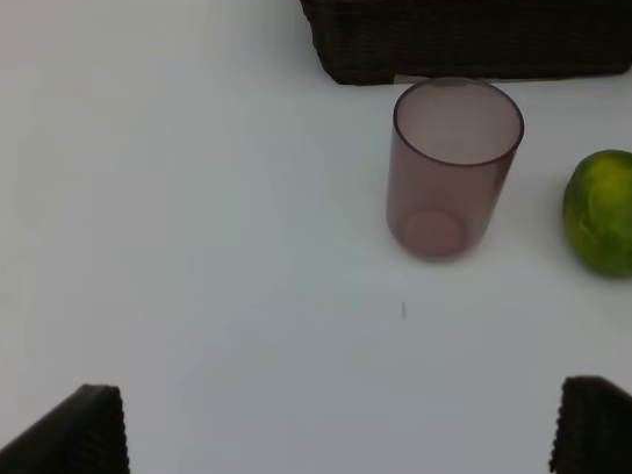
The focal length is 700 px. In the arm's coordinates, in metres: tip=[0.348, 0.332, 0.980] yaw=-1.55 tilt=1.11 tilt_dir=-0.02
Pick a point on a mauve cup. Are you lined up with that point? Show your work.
Mauve cup: at (458, 131)
Going straight down, the gripper lands: below the image
Gap right in the image ≈ 0.087 m
Gap up in the image ≈ 0.239 m
Image right, in the arm's axes = (cos(yaw), sin(yaw)) = (cos(-1.55), sin(-1.55)) = (0.021, -1.000)
Image up, in the arm's axes = (-sin(yaw), cos(yaw)) = (1.000, 0.021)
Move = gap right * image right + gap up * image up = 0.087 * (0.021, -1.000) + 0.239 * (1.000, 0.021) = (0.241, -0.082) m
New position = tip + move = (0.348, 0.332) + (0.241, -0.082) = (0.589, 0.250) m
Distance to move = sqrt(0.241^2 + (-0.082)^2) = 0.255 m
Lined up (within 0.02 m)? 0.255 >= 0.02, so no
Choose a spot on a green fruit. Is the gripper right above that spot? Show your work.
Green fruit: at (623, 207)
Going straight down, the gripper lands: below the image
Gap right in the image ≈ 0.182 m
Gap up in the image ≈ 0.209 m
Image right, in the arm's axes = (cos(yaw), sin(yaw)) = (cos(-1.55), sin(-1.55)) = (0.021, -1.000)
Image up, in the arm's axes = (-sin(yaw), cos(yaw)) = (1.000, 0.021)
Move = gap right * image right + gap up * image up = 0.182 * (0.021, -1.000) + 0.209 * (1.000, 0.021) = (0.213, -0.178) m
New position = tip + move = (0.348, 0.332) + (0.213, -0.178) = (0.561, 0.154) m
Distance to move = sqrt(0.213^2 + (-0.178)^2) = 0.278 m
Lined up (within 0.02 m)? 0.278 >= 0.02, so no
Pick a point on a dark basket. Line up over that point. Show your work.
Dark basket: at (492, 13)
Going straight down, the gripper lands: below the image
Gap right in the image ≈ 0.124 m
Gap up in the image ≈ 0.353 m
Image right, in the arm's axes = (cos(yaw), sin(yaw)) = (cos(-1.55), sin(-1.55)) = (0.021, -1.000)
Image up, in the arm's axes = (-sin(yaw), cos(yaw)) = (1.000, 0.021)
Move = gap right * image right + gap up * image up = 0.124 * (0.021, -1.000) + 0.353 * (1.000, 0.021) = (0.356, -0.117) m
New position = tip + move = (0.348, 0.332) + (0.356, -0.117) = (0.704, 0.215) m
Distance to move = sqrt(0.356^2 + (-0.117)^2) = 0.375 m
Already lined up (within 0.02 m)? 0.375 >= 0.02, so no
